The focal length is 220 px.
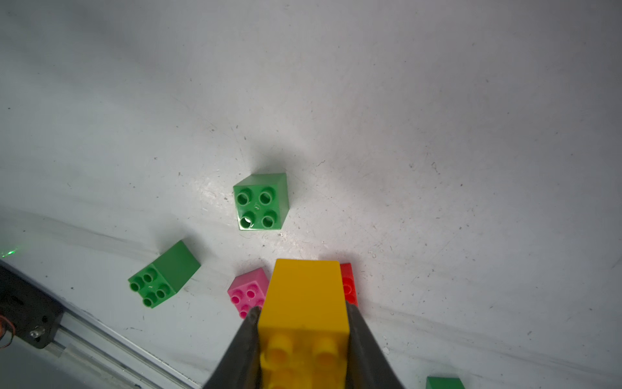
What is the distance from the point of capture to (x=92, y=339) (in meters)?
0.262

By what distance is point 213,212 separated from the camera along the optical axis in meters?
0.200

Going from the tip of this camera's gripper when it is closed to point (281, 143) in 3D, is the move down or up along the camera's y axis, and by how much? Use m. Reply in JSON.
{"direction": "up", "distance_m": 0.089}

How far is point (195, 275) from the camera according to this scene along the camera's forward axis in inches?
8.68

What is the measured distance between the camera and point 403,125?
0.541ft

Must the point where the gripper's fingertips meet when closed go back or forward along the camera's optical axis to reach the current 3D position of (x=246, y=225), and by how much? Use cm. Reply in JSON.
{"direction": "forward", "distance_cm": 5.9}

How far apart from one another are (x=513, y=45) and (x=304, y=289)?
0.653 ft

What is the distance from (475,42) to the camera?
14.7 centimetres

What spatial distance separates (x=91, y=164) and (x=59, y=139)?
0.110 feet

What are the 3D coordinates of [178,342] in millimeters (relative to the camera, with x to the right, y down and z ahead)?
(-142, 157, 247)

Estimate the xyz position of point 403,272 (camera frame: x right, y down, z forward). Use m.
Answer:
(0.090, 0.066, 0.196)

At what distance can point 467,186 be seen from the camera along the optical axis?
0.563 ft

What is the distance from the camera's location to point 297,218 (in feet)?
0.634

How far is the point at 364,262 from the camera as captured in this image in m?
0.198

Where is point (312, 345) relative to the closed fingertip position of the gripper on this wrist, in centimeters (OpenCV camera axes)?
(0.2, -0.2, -2.1)

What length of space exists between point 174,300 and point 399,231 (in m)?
0.236

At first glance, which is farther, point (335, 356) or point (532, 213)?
point (532, 213)

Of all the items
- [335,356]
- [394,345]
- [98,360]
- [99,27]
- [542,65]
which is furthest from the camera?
[98,360]

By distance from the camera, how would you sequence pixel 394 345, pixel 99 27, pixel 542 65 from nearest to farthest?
pixel 542 65 < pixel 99 27 < pixel 394 345

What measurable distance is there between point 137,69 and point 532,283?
369mm

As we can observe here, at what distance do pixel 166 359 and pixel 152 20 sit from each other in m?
0.322

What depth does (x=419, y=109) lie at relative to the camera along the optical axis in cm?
16.1

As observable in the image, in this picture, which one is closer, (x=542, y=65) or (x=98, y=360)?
(x=542, y=65)

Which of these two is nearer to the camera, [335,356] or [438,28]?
[335,356]

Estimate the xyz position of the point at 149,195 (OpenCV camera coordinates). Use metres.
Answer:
(-0.143, 0.001, 0.202)

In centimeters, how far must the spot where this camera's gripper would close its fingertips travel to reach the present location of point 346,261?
11.1

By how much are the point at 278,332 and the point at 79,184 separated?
24.9 centimetres
